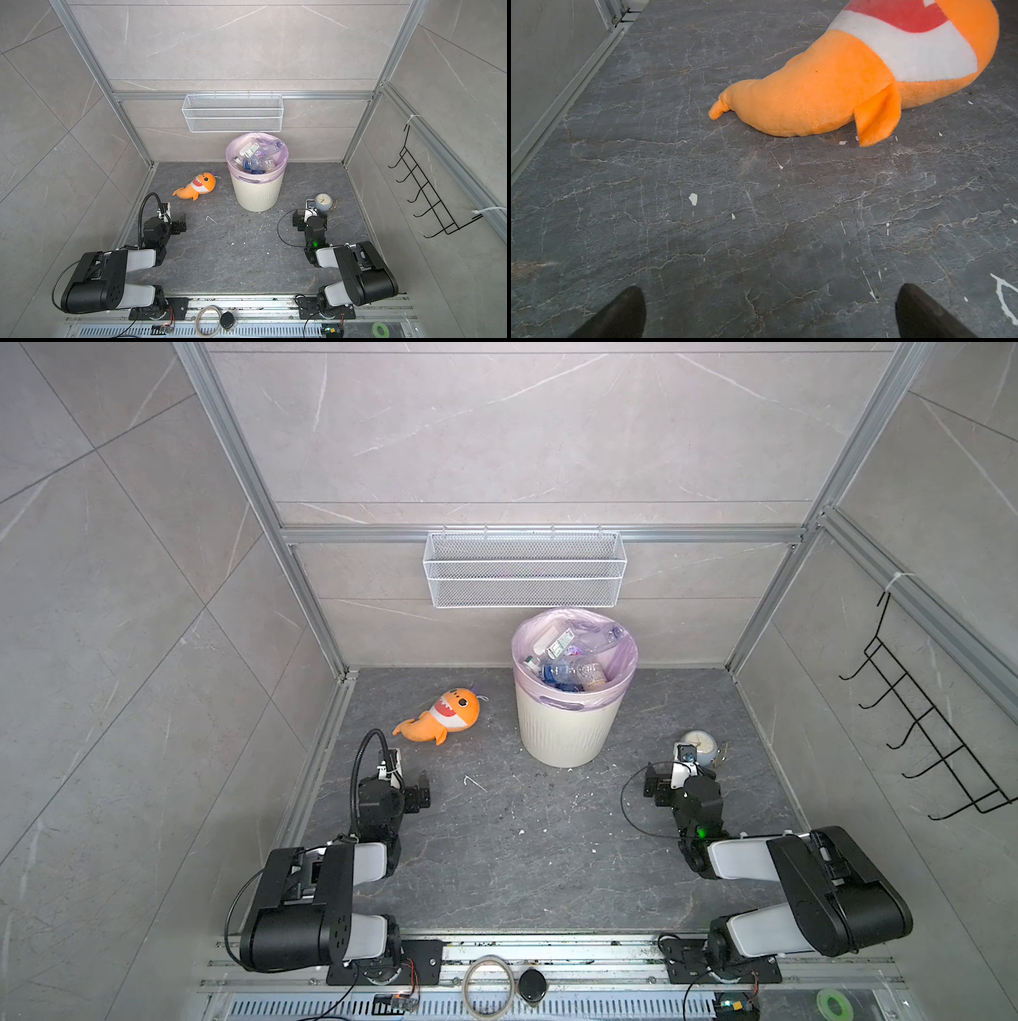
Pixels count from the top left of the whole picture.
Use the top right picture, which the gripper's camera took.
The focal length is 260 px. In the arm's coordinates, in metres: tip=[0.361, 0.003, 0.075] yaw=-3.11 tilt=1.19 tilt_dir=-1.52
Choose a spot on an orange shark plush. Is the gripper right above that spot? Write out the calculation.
Orange shark plush: at (861, 71)
Going straight down, the gripper lands at: (774, 337)
Error right in the picture ≈ 0.064 m
Error up in the picture ≈ 0.134 m
Picture right, in the arm's axes = (cos(yaw), sin(yaw)) = (cos(-3.11), sin(-3.11)) = (-1.000, -0.032)
Picture up, in the arm's axes = (-sin(yaw), cos(yaw)) = (0.032, -1.000)
Move = error right × picture right + error up × picture up = 0.064 × (-1.000, -0.032) + 0.134 × (0.032, -1.000) = (-0.060, -0.136) m
Goal = tip + move = (0.361, 0.003) + (-0.060, -0.136) = (0.301, -0.133) m
Distance to move = √((-0.060)² + (-0.136)²) = 0.149 m
Lined up (within 0.02 m)? 0.149 ≥ 0.02, so no
